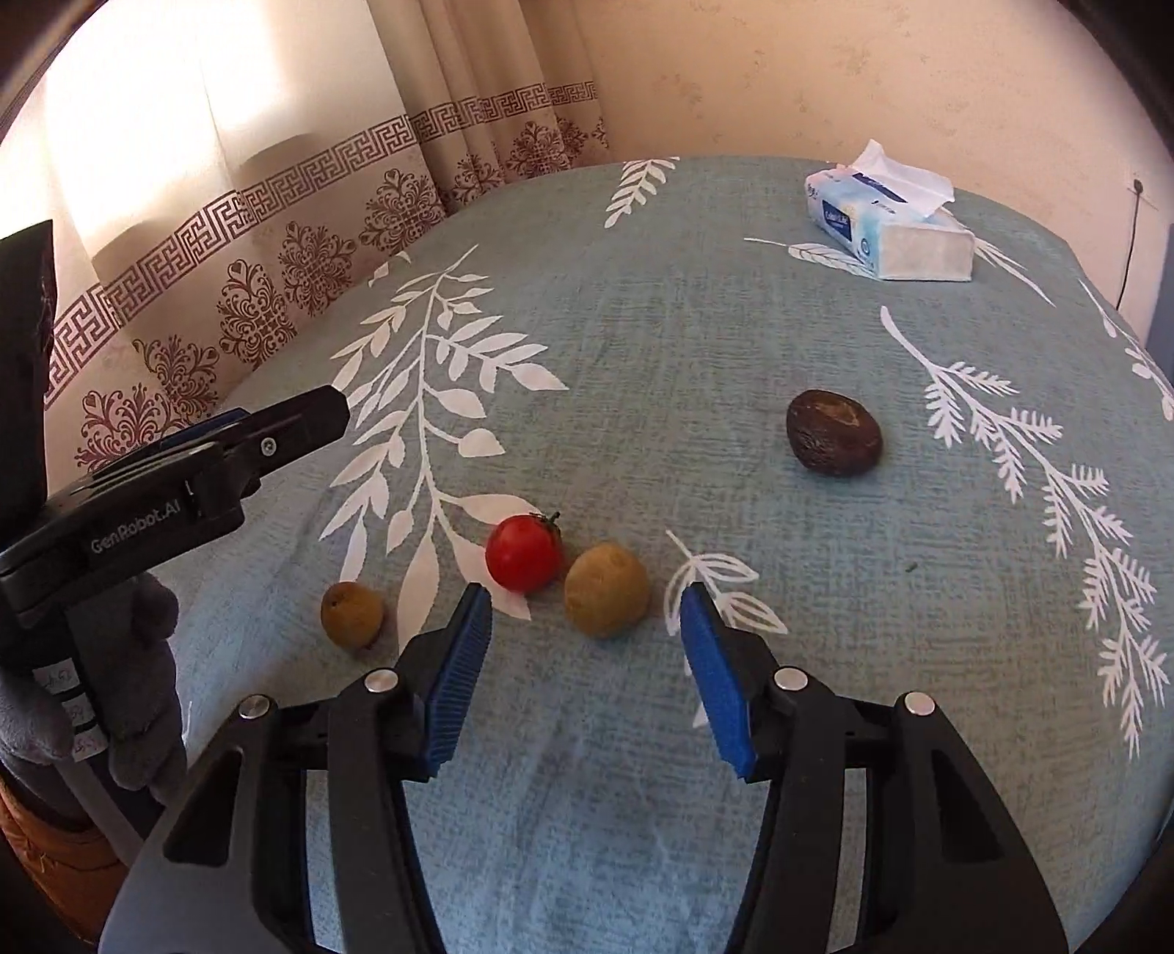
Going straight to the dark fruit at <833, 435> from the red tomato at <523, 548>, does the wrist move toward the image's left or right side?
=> right
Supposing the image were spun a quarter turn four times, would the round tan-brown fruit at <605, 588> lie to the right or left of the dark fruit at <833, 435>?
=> left
